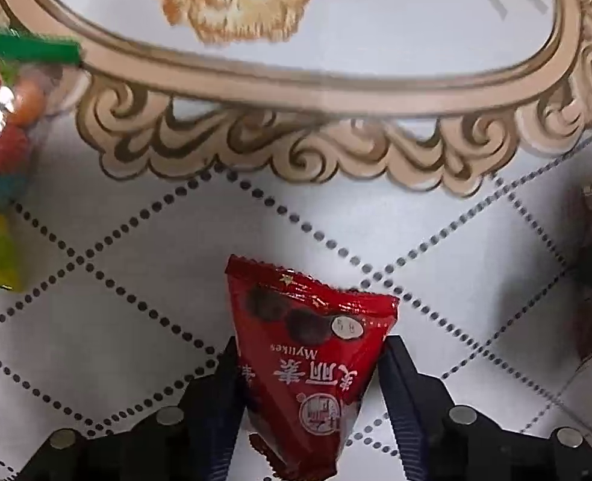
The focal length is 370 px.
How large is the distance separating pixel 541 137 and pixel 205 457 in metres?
0.123

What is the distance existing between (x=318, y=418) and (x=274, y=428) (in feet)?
0.039

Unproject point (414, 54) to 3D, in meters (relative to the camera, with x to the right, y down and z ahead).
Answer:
(0.030, -0.049, 0.085)

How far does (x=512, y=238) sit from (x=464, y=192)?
2.3 centimetres

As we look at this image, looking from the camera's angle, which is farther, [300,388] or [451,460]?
[300,388]

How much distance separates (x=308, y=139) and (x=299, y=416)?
0.067m

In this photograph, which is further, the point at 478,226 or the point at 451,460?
the point at 478,226

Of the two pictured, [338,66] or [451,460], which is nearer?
[451,460]

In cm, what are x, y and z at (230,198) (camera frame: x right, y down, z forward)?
(-1.5, -1.0, 8.6)

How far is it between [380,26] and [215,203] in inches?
2.42

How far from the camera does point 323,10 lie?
8.1cm

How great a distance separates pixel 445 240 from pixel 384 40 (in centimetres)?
5.5

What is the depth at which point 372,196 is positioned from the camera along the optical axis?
0.289 feet

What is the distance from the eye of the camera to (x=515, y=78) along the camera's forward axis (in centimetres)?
8.9

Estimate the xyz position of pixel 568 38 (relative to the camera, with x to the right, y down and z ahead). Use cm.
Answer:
(9.8, -7.5, 9.3)

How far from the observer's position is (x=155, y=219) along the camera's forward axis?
85mm

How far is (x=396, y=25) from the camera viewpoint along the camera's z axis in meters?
0.083

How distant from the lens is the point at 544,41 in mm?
91

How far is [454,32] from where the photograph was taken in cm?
8.6

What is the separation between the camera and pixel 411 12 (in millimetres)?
84

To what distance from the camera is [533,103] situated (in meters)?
0.091
